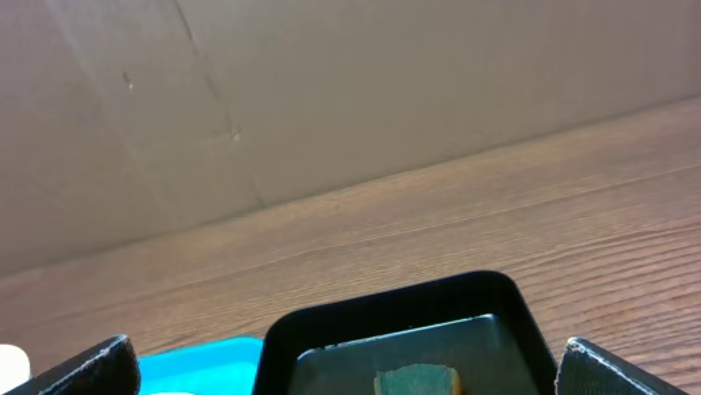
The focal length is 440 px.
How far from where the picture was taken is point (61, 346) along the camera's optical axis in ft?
1.552

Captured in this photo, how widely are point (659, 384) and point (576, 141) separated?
554mm

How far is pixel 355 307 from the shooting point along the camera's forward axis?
340 millimetres

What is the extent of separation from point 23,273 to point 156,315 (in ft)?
1.281

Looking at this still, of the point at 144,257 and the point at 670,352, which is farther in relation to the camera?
the point at 144,257

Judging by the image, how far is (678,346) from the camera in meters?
0.272

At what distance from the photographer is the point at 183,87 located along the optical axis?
577 mm

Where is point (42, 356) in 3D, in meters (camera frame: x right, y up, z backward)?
(-0.333, -0.172, -0.467)

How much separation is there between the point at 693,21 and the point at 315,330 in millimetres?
585

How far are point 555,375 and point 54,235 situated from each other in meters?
0.733

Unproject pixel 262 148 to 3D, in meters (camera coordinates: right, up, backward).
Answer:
(-0.124, 0.069, -0.617)

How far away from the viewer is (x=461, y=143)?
615 millimetres

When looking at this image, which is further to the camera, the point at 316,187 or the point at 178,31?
the point at 316,187

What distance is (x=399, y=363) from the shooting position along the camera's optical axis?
315 millimetres

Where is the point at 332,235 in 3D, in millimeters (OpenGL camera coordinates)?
(-21, -45, -522)

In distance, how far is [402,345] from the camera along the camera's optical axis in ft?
1.083

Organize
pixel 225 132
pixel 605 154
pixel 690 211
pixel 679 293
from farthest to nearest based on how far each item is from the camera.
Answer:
1. pixel 225 132
2. pixel 605 154
3. pixel 690 211
4. pixel 679 293

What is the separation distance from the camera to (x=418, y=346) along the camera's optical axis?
32.5 cm

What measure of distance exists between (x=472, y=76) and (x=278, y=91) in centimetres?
25.3

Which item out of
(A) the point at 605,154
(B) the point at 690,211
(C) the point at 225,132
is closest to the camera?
(B) the point at 690,211

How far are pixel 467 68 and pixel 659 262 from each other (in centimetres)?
32.6

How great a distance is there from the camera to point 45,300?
1.920 ft

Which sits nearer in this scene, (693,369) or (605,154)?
(693,369)
